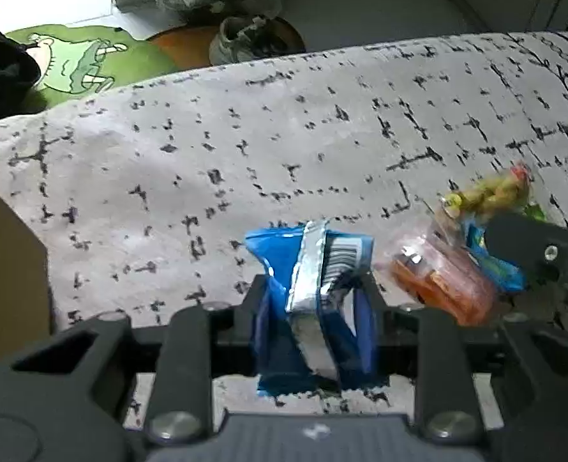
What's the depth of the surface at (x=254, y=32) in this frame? 32.9 inches
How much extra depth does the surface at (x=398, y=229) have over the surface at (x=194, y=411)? 6.5 inches
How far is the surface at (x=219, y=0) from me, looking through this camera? 39.0 inches
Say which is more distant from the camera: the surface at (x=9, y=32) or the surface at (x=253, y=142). The surface at (x=9, y=32)
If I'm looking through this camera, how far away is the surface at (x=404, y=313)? 4.2 inches
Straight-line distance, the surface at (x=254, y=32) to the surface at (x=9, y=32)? 28.5 inches
